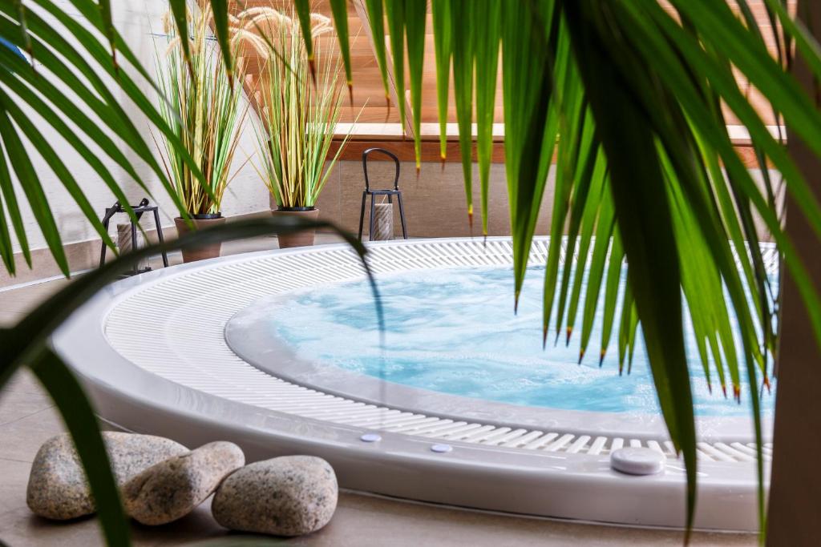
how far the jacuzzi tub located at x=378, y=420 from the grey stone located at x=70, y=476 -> Approx. 79 centimeters
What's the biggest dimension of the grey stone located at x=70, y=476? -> Approx. 36 centimeters
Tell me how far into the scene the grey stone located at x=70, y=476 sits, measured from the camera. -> Approx. 299 centimeters
